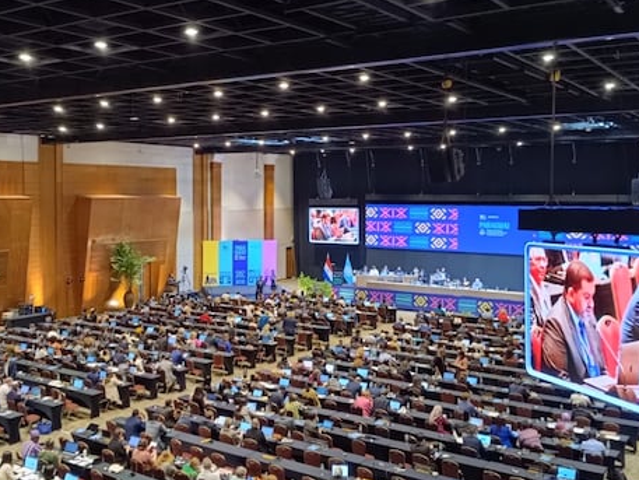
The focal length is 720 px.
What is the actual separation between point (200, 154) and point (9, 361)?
67.6ft

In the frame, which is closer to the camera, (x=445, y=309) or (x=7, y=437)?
(x=7, y=437)

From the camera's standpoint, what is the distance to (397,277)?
3695cm

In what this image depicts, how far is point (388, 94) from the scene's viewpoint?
18.8 meters

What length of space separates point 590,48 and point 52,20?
961 centimetres

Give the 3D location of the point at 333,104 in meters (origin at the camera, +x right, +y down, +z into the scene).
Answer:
(0.37, -3.84, 20.39)

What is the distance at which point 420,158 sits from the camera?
126 feet

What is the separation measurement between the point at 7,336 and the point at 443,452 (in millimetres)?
16180

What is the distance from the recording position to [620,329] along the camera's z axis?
8.57 meters

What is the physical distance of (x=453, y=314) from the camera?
30.3 meters

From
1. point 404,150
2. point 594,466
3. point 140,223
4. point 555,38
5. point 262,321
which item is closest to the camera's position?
point 555,38

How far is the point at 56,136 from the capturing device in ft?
92.6

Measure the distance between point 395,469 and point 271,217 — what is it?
31.4 metres

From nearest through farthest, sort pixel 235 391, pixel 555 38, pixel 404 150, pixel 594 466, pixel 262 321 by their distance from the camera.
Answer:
pixel 555 38, pixel 594 466, pixel 235 391, pixel 262 321, pixel 404 150

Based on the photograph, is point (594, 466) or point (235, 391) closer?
point (594, 466)

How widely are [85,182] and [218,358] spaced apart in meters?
13.0

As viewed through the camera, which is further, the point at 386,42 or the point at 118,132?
the point at 118,132

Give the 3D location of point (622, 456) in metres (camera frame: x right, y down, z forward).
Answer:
(5.81, 4.19, 14.76)

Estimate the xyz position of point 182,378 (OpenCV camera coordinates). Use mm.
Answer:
(-3830, 3862, 19715)

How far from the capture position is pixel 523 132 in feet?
99.8

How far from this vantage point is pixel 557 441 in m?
14.6

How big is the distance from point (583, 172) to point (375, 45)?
25.9 metres

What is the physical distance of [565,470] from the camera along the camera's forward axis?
498 inches
